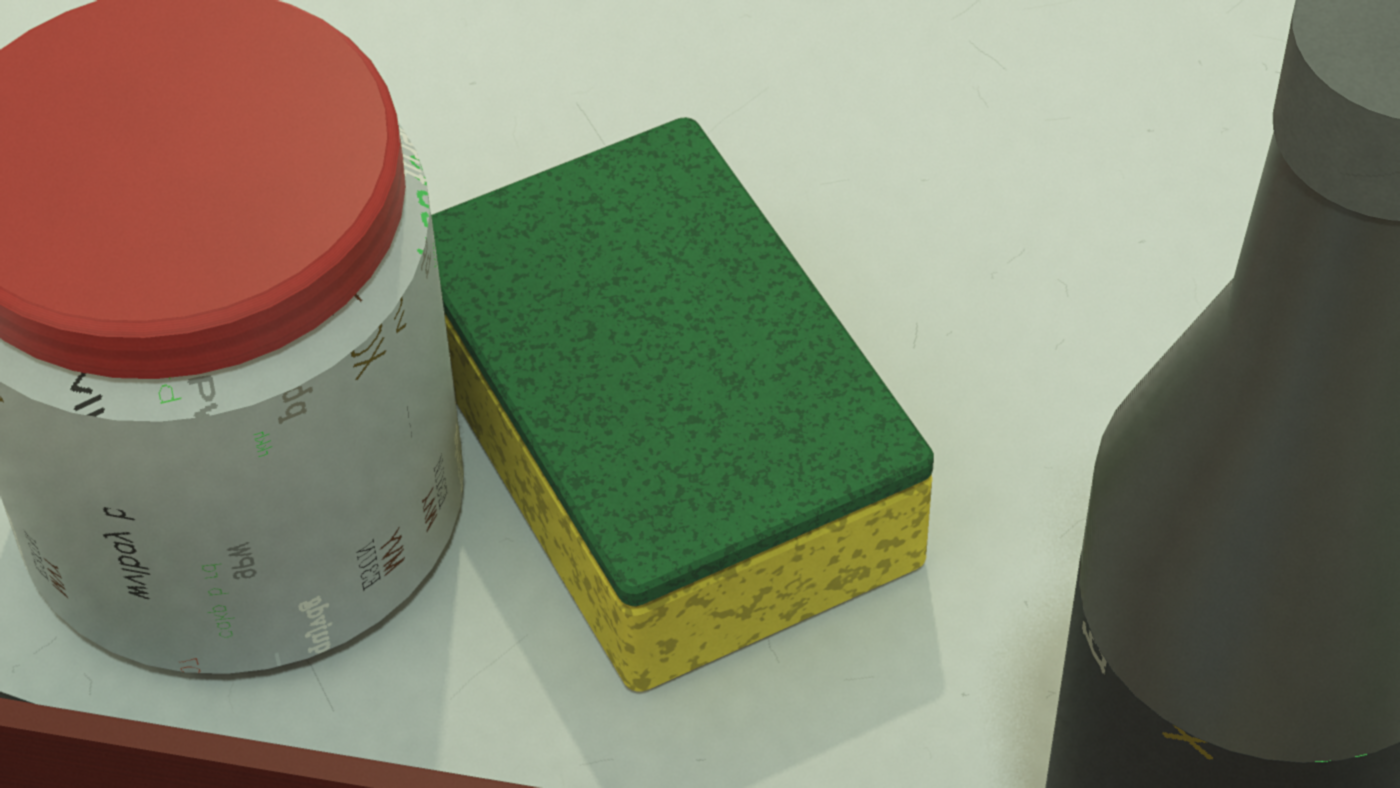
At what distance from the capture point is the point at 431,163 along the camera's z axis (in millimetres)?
649

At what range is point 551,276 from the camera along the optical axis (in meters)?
0.581

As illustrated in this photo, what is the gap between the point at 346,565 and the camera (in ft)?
1.800

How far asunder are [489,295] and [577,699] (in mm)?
81

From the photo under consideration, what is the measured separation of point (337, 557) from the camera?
0.545 metres

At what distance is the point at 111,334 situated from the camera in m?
0.488

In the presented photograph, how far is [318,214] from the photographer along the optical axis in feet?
1.643

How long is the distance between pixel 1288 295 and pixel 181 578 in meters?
0.240

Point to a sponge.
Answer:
(675,403)

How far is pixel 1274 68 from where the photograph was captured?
0.663 meters

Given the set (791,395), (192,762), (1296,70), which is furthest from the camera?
(791,395)

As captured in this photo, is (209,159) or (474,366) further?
(474,366)

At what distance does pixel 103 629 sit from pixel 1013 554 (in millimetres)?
176

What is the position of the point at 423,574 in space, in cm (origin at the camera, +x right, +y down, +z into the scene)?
(-5.3, 3.5, 57.3)

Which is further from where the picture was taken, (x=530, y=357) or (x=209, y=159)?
(x=530, y=357)

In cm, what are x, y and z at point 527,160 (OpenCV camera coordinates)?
(-3.8, -5.1, 64.9)

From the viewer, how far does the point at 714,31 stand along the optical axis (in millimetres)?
673

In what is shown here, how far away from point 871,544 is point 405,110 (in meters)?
0.165
